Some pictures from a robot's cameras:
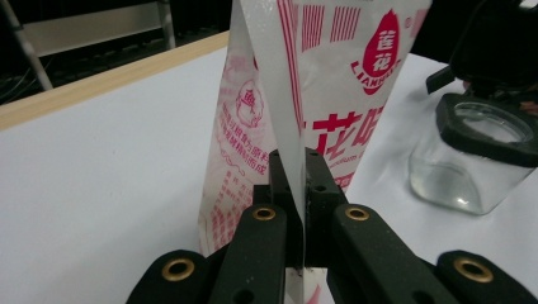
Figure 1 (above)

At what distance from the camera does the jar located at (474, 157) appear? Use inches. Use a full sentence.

The camera sees the jar located at (474, 157) at a depth of 8.4 inches.

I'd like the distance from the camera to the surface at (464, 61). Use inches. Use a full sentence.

The distance from the camera to the surface at (464, 61) is 9.9 inches.

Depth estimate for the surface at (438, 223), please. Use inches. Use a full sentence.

The distance between the lens and the surface at (438, 223) is 9.8 inches.

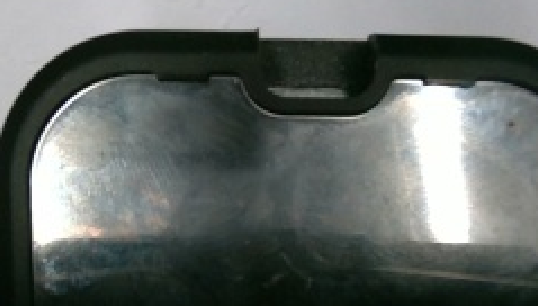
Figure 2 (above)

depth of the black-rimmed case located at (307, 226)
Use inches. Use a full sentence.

The photo places the black-rimmed case located at (307, 226) at a depth of 2.8 inches.

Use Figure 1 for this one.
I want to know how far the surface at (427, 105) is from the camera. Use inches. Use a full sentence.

The z-distance from the camera to the surface at (427, 105) is 15.8 inches.

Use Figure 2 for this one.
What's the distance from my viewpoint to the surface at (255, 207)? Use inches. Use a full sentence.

Looking through the camera, the surface at (255, 207) is about 2.8 inches away.

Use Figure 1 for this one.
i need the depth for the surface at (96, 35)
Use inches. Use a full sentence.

Seen from the camera, the surface at (96, 35) lies at a depth of 62.7 inches.

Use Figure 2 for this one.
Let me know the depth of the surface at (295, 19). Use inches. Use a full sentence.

Along the camera's viewing axis, the surface at (295, 19) is 6.5 inches out.

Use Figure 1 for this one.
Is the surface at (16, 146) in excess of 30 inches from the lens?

Nope.

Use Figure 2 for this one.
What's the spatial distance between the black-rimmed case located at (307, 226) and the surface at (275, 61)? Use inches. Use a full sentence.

The straight-line distance between the black-rimmed case located at (307, 226) and the surface at (275, 61) is 1.0 inches.

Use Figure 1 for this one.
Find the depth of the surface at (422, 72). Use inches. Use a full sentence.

The surface at (422, 72) appears at a camera distance of 18.9 inches.

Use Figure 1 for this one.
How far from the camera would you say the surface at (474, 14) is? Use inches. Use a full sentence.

Relative to the camera, the surface at (474, 14) sits at a depth of 9.3 inches.

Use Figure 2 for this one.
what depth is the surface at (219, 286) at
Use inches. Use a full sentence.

The surface at (219, 286) is at a depth of 2.8 inches.

